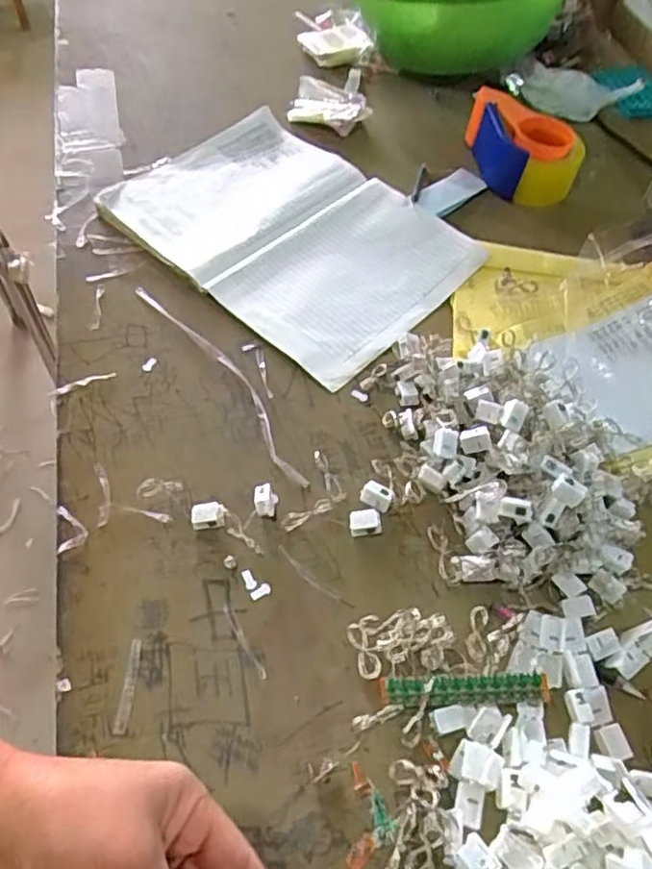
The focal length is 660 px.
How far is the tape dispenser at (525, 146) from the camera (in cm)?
90.0
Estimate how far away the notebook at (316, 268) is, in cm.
80.4
